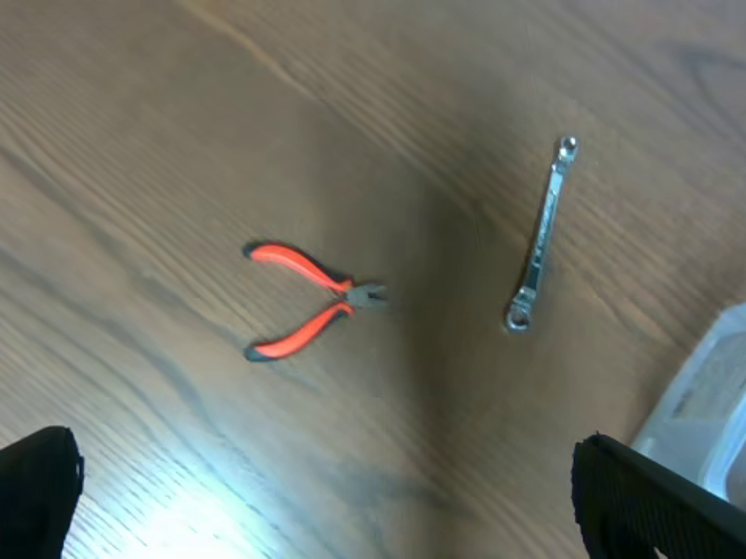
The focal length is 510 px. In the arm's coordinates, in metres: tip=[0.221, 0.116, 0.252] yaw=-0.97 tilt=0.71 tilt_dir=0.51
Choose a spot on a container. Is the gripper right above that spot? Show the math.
Container: at (731, 432)
Where the gripper would land: (293, 420)
Offset right in the image ≈ 0.238 m
Offset up in the image ≈ -0.002 m
Image right, in the arm's axes = (cos(yaw), sin(yaw)) = (cos(-0.97), sin(-0.97)) = (0.565, -0.825)
Image up, in the arm's axes = (-sin(yaw), cos(yaw)) = (0.825, 0.565)
Move = offset right × image right + offset up × image up = 0.238 × (0.565, -0.825) + (-0.002) × (0.825, 0.565) = (0.133, -0.197) m
Target = tip + move = (0.221, 0.116) + (0.133, -0.197) = (0.354, -0.081) m
Length of the move = √(0.133² + (-0.197)²) = 0.238 m
Lined up (within 0.02 m)? 0.238 ≥ 0.02, so no
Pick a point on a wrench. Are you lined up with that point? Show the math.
Wrench: at (519, 309)
Where the gripper would land: (293, 420)
Offset right in the image ≈ 0.167 m
Offset up in the image ≈ 0.082 m
Image right, in the arm's axes = (cos(yaw), sin(yaw)) = (cos(-0.97), sin(-0.97)) = (0.565, -0.825)
Image up, in the arm's axes = (-sin(yaw), cos(yaw)) = (0.825, 0.565)
Move = offset right × image right + offset up × image up = 0.167 × (0.565, -0.825) + 0.082 × (0.825, 0.565) = (0.162, -0.091) m
Target = tip + move = (0.221, 0.116) + (0.162, -0.091) = (0.383, 0.025) m
Length of the move = √(0.162² + (-0.091)²) = 0.186 m
Lined up (within 0.02 m)? 0.186 ≥ 0.02, so no
